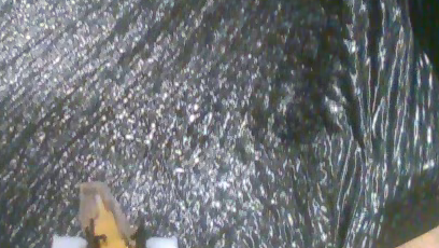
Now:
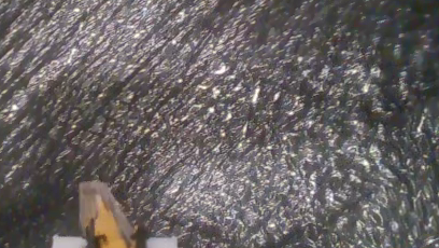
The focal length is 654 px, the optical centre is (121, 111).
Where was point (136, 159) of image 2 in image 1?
[46, 192]
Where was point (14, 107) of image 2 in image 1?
out of view
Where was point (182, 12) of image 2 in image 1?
[88, 65]
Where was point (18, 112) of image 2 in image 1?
out of view
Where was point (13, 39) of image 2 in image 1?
out of view
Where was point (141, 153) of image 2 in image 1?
[51, 187]
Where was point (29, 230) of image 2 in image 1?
out of view
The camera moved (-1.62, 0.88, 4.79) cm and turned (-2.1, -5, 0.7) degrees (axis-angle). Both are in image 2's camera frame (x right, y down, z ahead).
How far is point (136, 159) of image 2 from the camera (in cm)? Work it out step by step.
In image 1: (46, 192)
Lens distortion: small
With the camera's turn undone = (46, 192) rotated by (2.1, 5, -0.7) degrees = (104, 168)
Disparity in x = 104 − 136 = -32 px
Pixels from centre = 104 − 121 = -17 px
Depth = (focal length × move right − pixels from centre × move ahead) / disparity = (654 × (-1.62) − (-17) × 4.79) / (-32) = (-1059.48 − (-81.43)) / (-32) = -978.05 / (-32) = 30.6 cm
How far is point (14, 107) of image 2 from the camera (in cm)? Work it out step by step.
In image 1: out of view, so can't triangulate
Depth by eye ≈ 31.6 cm
